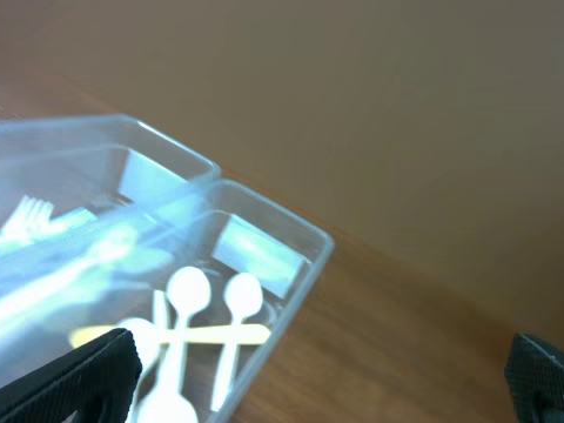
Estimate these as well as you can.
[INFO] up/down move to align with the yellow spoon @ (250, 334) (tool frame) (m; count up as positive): -0.168
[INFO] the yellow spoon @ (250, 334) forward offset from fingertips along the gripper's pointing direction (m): 0.188
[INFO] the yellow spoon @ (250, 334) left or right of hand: left
